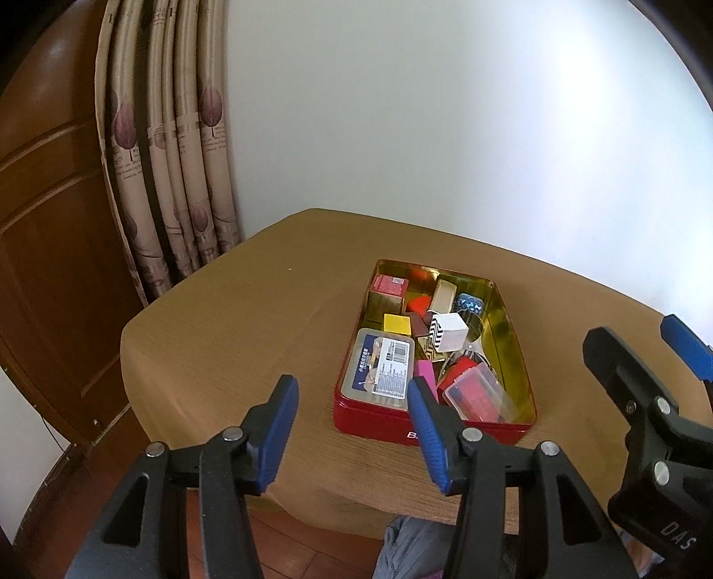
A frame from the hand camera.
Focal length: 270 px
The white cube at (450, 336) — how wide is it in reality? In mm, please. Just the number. 42
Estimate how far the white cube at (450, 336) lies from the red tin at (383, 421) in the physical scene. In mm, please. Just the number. 119
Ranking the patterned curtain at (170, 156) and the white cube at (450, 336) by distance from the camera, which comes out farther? patterned curtain
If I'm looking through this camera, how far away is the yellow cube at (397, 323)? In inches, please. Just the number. 12.0
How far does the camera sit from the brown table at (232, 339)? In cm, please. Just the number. 32.3
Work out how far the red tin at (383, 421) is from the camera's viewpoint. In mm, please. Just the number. 204
